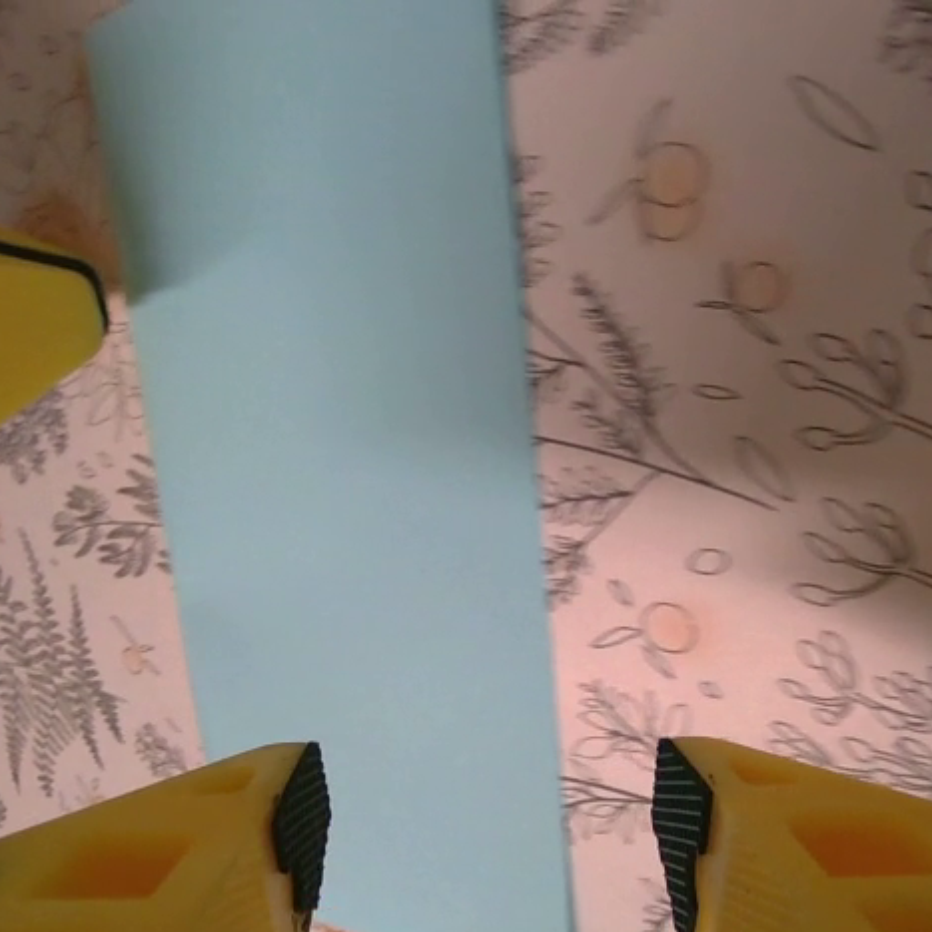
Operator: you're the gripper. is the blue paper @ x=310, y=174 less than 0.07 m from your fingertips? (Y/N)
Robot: N
